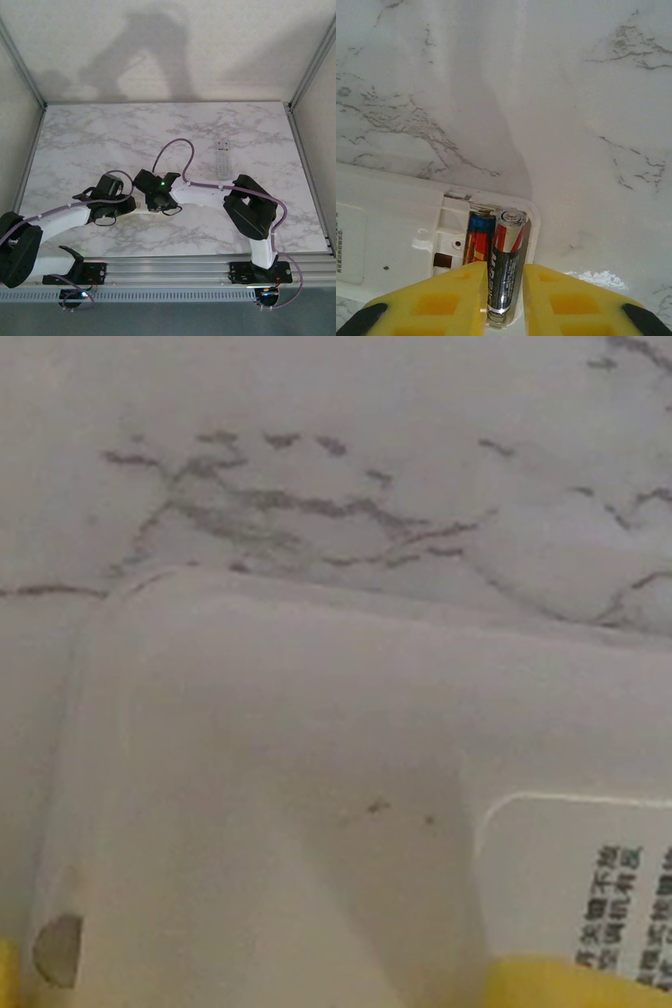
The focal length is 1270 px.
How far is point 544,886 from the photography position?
0.304 ft

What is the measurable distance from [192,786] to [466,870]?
0.069ft

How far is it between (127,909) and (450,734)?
0.080 ft

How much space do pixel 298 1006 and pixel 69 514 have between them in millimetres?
37

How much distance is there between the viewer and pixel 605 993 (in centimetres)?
8.6

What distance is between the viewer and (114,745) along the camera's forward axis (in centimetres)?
8.1

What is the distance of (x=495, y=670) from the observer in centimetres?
8.9

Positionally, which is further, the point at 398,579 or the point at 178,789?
the point at 398,579

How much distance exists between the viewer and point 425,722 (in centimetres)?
8.6

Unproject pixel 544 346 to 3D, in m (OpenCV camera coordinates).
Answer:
(0.017, -0.027, 0.104)

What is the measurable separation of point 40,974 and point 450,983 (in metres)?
0.028

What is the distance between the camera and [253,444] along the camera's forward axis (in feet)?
0.306

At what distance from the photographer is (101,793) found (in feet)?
0.267

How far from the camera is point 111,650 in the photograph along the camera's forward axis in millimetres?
85

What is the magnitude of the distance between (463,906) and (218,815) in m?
0.020

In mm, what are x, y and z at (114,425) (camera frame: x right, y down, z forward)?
(-16, -17, 88)

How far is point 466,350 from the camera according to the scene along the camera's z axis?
0.100 metres

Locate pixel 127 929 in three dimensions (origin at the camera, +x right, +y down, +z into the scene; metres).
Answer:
(-0.013, 0.016, 0.081)

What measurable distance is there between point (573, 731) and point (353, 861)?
0.019 meters
